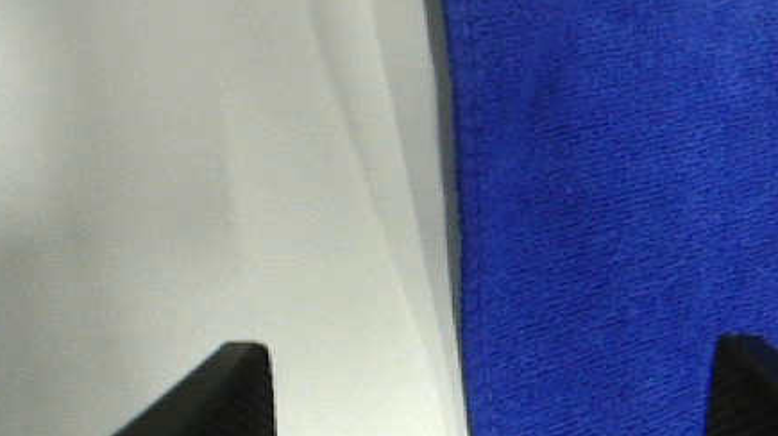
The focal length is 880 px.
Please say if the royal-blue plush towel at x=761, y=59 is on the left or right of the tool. Right, that's it.
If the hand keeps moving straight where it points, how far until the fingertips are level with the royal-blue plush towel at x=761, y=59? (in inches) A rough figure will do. About 4 inches, forward only.
